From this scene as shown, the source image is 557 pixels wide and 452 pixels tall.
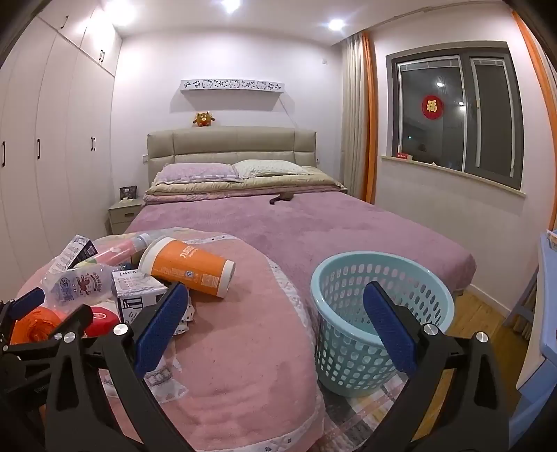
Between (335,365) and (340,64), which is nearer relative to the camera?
(335,365)

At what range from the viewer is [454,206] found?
1356 mm

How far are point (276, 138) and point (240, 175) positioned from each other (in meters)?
0.799

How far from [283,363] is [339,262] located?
0.273m

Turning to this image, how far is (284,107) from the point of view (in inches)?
90.46

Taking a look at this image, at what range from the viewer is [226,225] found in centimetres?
105.8

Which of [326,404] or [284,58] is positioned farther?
[284,58]

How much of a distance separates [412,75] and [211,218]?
2.393 m

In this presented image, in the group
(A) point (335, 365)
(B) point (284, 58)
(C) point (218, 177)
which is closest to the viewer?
(A) point (335, 365)

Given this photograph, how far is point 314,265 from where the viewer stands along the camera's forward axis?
2.364 feet

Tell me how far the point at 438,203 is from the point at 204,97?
101.59 inches

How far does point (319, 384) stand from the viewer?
1.192ft

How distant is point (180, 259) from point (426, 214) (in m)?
2.066

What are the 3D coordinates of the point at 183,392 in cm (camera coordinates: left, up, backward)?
(8.9, -15.6, -14.1)

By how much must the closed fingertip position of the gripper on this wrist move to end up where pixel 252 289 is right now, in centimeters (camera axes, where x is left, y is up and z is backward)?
(3.9, -5.4, -16.8)

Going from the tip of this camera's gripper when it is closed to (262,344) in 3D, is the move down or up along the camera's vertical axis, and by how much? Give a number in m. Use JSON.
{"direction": "down", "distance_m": 0.092}

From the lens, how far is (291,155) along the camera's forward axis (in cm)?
234.1

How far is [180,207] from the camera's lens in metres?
1.354

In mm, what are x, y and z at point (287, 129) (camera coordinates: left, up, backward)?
(-94, 1100, -2282)

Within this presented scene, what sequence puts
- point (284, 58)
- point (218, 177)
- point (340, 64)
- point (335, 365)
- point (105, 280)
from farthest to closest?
point (340, 64)
point (284, 58)
point (218, 177)
point (335, 365)
point (105, 280)

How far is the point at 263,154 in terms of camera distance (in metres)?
2.202

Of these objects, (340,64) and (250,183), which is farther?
(340,64)

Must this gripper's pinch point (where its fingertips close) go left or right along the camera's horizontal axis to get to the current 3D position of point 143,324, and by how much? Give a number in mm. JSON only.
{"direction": "left", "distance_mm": 55}

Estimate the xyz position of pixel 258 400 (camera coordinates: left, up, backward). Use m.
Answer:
(0.018, -0.155, -0.144)

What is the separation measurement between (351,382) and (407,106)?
2.444 meters

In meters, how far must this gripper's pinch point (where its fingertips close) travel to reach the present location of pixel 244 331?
0.134

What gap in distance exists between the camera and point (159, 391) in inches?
5.32
